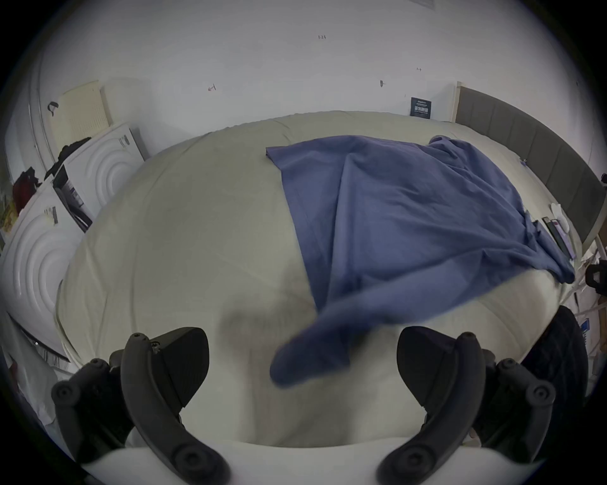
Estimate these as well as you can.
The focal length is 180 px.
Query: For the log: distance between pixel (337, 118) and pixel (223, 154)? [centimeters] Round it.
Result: It's about 45 cm.
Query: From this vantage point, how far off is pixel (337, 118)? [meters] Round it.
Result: It's about 0.58 m away.
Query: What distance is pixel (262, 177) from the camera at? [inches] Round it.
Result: Roughly 14 in.
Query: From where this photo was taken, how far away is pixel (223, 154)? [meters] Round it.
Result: It's roughly 0.50 m from the lens.
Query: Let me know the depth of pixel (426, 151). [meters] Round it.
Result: It's about 0.32 m away.
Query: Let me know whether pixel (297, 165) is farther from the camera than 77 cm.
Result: Nope
